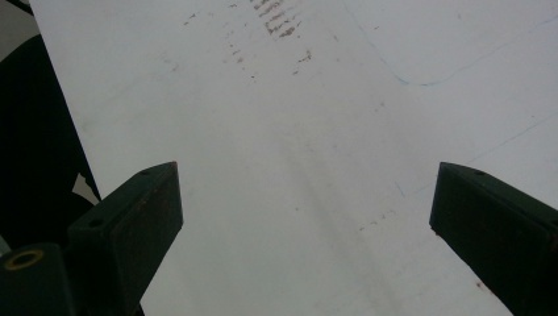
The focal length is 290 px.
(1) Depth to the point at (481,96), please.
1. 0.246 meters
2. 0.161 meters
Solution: 1
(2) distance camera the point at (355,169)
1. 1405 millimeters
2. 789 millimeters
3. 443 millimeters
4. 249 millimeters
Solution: 4
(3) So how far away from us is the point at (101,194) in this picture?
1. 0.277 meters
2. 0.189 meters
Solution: 1
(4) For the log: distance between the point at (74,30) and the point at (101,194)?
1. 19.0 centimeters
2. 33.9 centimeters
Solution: 1
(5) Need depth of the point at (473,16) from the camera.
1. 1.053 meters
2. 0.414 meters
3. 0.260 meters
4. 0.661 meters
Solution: 3
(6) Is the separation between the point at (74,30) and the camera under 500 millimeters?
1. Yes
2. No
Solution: 1
